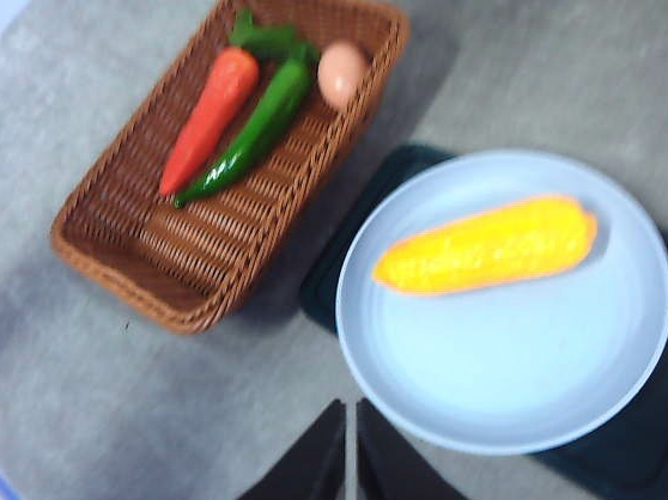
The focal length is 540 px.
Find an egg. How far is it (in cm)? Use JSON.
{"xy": [342, 66], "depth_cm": 42.1}
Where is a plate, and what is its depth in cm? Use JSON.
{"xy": [518, 367], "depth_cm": 33.4}
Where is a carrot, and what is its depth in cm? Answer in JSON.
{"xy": [234, 77], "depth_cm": 45.8}
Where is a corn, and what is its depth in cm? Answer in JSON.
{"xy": [539, 236], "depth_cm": 32.0}
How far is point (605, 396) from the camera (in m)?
0.299
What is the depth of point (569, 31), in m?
0.430
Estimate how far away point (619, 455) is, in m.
0.301
